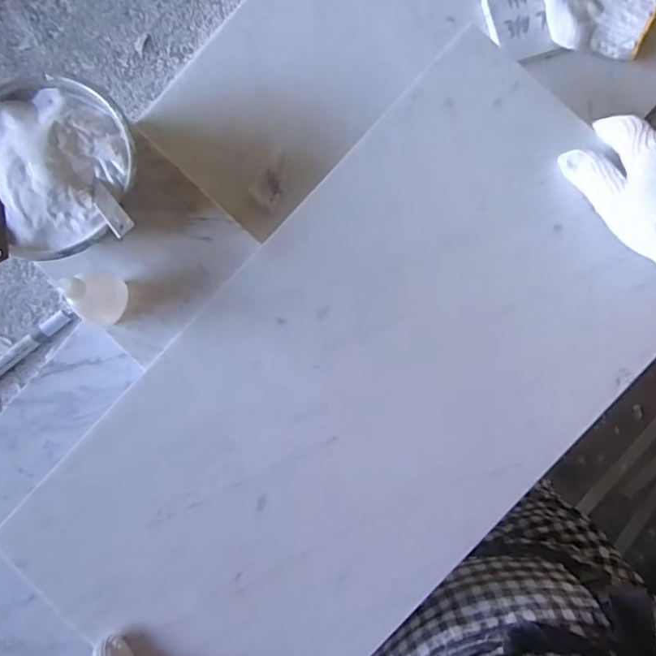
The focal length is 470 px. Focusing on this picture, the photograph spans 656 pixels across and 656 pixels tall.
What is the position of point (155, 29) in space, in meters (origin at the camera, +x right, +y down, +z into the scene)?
(-0.187, -0.316, 0.523)

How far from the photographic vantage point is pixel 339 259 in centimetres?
40.0

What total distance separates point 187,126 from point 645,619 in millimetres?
600

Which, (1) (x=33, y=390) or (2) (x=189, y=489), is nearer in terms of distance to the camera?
(2) (x=189, y=489)

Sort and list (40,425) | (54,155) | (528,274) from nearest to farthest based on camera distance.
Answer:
1. (54,155)
2. (528,274)
3. (40,425)

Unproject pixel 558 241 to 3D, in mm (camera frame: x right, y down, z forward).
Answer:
(195, -70, 412)

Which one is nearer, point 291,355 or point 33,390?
point 291,355

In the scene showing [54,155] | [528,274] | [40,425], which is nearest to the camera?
[54,155]

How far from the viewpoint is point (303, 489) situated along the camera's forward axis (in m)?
0.38

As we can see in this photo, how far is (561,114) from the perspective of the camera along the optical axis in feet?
1.36

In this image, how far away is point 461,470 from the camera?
1.285 feet

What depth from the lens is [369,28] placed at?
514mm

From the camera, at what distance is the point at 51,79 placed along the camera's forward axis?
1.242 feet

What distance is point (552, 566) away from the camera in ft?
1.49

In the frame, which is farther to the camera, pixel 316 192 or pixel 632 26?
pixel 632 26

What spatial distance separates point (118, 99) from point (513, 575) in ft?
2.09

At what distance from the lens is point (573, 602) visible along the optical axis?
15.71 inches

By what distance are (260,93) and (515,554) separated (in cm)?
54.7

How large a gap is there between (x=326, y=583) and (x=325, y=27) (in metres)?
0.54

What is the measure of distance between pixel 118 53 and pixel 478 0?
14.95 inches

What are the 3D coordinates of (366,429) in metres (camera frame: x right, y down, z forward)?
(0.032, 0.089, 0.392)

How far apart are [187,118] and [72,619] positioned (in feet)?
1.55

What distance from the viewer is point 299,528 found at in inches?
14.91
